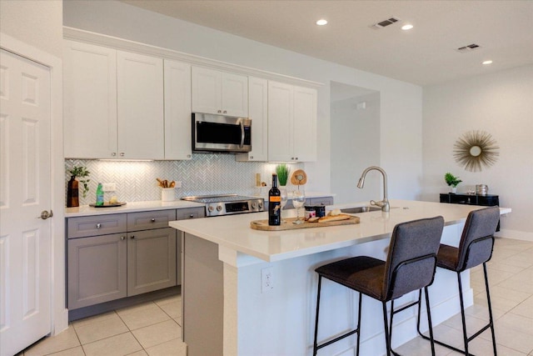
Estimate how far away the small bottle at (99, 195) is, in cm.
329.8
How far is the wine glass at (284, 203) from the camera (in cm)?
216.6
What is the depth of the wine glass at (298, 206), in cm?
224.4
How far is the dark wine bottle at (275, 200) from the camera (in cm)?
197.8
